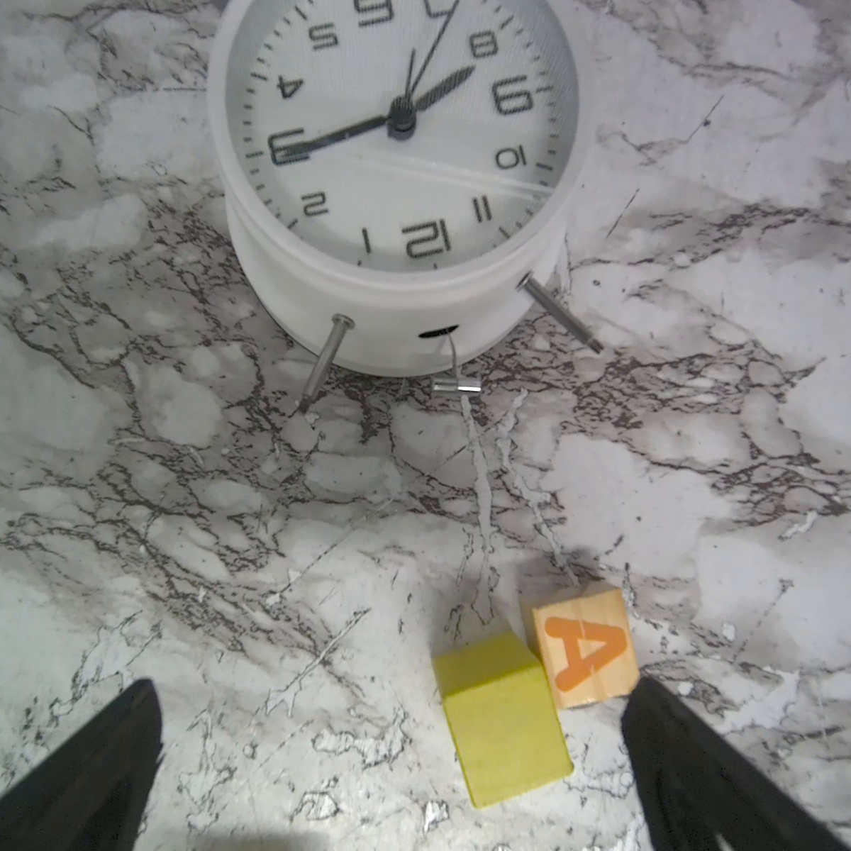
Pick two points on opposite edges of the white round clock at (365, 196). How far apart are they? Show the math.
True size ≈ 8.7 cm
Edges: (225, 196), (574, 196)
Size in the image = 574 - 225 = 349 px
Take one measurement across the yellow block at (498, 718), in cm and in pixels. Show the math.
True size ≈ 3.0 cm
Edges: (451, 733), (553, 701)
Size in the image = √((553 - 451)² + (733 - 701)²) = 107 px
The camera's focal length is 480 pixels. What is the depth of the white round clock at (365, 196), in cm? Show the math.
Distance = focal length × true size / size in the image = 480 × 8.7 / 349 = 12.0 cm
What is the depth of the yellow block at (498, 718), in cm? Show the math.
Distance = focal length × true size / size in the image = 480 × 3.0 / 107 = 13.5 cm
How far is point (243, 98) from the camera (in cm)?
13.0
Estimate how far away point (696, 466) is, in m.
0.169
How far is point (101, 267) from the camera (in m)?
0.172
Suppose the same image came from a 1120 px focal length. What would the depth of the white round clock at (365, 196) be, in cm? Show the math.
Distance = focal length × true size / size in the image = 1120 × 8.7 / 349 = 27.9 cm
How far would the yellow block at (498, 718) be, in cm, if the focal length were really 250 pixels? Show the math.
Distance = focal length × true size / size in the image = 250 × 3.0 / 107 = 7.0 cm
